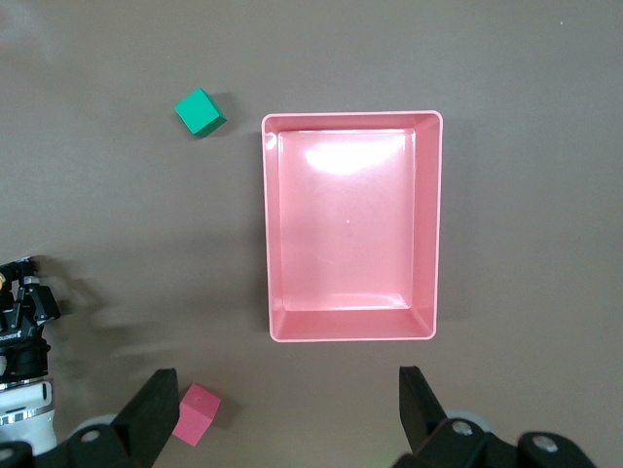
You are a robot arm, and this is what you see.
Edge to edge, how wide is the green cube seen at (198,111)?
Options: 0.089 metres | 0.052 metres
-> 0.052 metres
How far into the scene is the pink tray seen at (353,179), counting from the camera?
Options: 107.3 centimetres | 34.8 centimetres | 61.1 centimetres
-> 61.1 centimetres
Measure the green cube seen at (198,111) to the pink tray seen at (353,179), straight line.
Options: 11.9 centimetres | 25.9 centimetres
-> 25.9 centimetres
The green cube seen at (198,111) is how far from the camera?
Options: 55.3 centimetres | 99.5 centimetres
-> 55.3 centimetres
